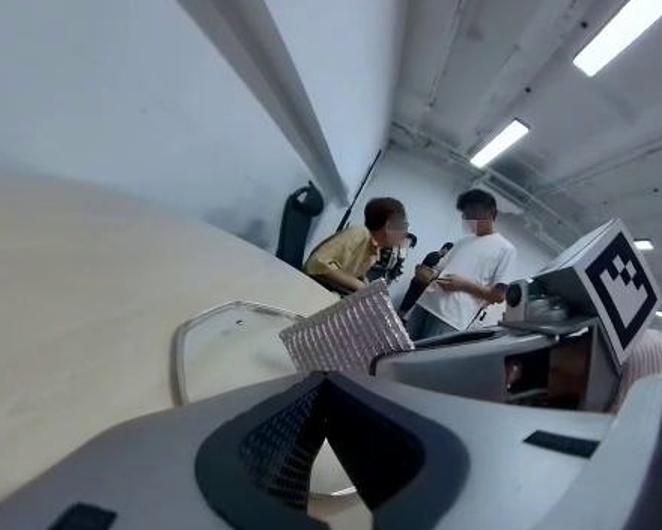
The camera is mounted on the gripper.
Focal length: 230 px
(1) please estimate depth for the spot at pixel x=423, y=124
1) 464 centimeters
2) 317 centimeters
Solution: 2
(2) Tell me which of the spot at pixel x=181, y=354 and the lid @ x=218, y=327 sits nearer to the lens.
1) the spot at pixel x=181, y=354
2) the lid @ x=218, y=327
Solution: 1
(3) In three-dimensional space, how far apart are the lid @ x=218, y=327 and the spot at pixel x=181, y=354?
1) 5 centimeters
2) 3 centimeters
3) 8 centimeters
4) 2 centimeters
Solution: 3
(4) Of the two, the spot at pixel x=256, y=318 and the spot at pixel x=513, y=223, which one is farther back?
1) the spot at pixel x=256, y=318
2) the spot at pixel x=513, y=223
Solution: 2
